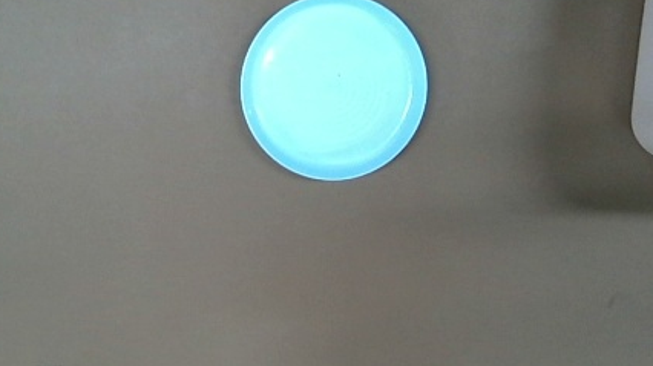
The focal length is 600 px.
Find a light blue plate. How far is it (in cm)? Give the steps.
Pixel: (331, 69)
Edge pixels: (241, 87), (426, 87)
Apparent size = 426 - 241 = 185 px
Actual size ≈ 18.5 cm
Depth = focal length * actual size / apparent size = 600 * 18.5 / 185 = 60.0 cm
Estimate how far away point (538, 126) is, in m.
0.602
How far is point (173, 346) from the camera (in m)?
0.675
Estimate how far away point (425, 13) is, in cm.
59.0
